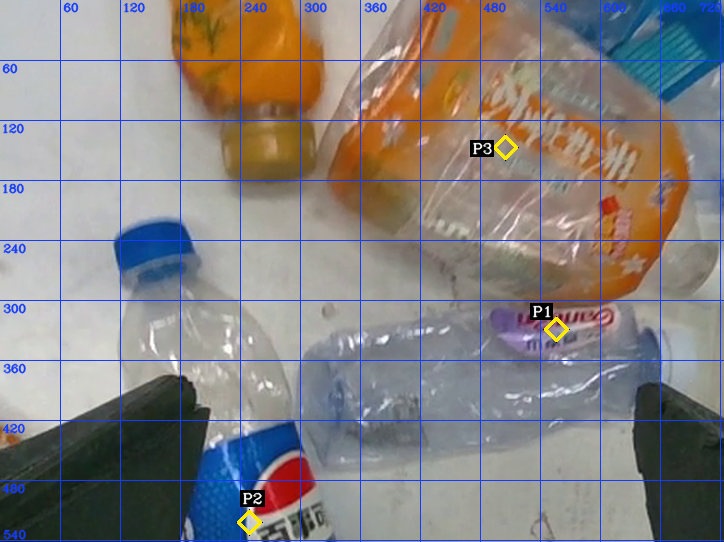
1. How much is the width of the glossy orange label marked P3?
14.6 centimeters
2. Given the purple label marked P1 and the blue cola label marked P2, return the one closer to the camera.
the blue cola label
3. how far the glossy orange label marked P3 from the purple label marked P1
8.6 centimeters
